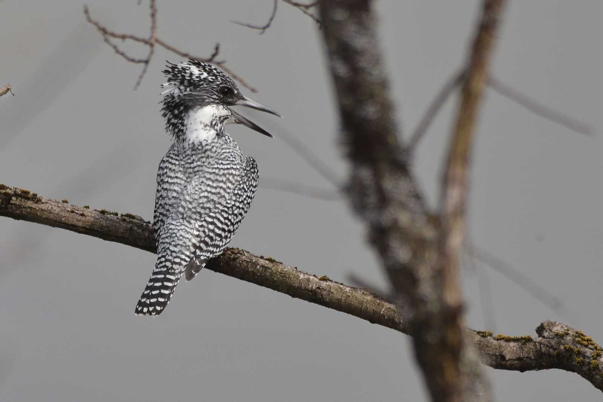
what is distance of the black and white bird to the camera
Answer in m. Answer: 1.37 m
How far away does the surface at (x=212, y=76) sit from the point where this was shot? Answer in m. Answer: 1.45 m
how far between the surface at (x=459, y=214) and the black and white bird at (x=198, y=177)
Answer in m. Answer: 0.67 m
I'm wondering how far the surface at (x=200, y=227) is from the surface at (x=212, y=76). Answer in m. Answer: 0.26 m
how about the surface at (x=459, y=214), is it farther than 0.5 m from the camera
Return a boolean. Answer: true
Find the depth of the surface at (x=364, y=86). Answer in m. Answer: 0.76 m
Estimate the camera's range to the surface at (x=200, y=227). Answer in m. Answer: 1.32 m
